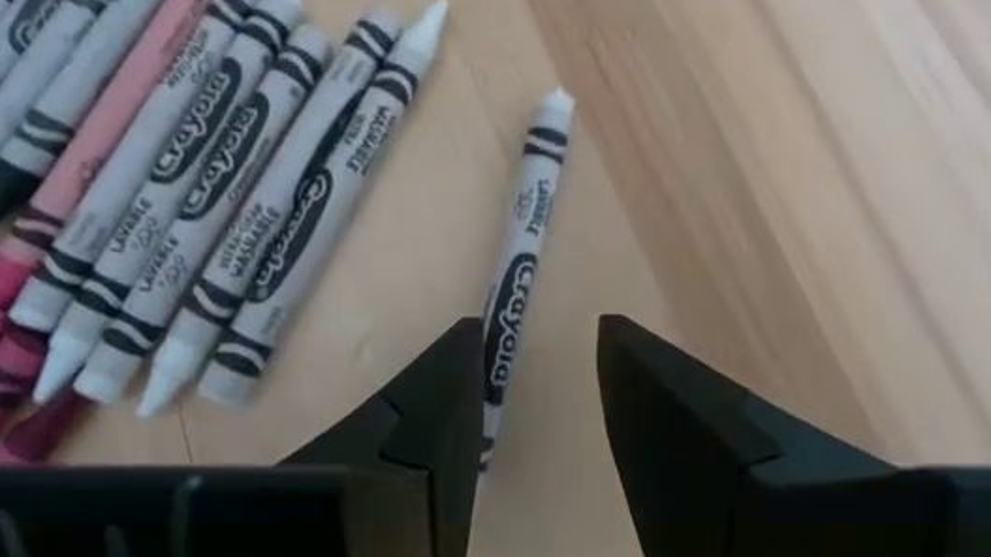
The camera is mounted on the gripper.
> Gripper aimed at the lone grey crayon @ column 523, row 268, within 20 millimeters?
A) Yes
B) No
A
